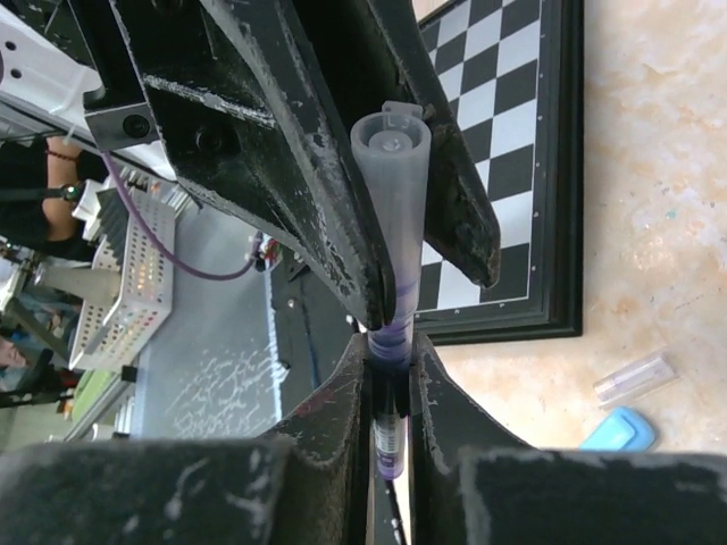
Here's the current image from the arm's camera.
Going straight from the surface at (6, 179) to the surface at (165, 226) covers 86.9 cm.
The surface at (165, 226) lies at roughly 95.0 cm from the camera.
The surface at (317, 432) is at a depth of 7.8 cm.
The range from the camera to the surface at (6, 179) is 149.6 cm.
The z-distance from the camera to the surface at (443, 403) is 9.0 cm.
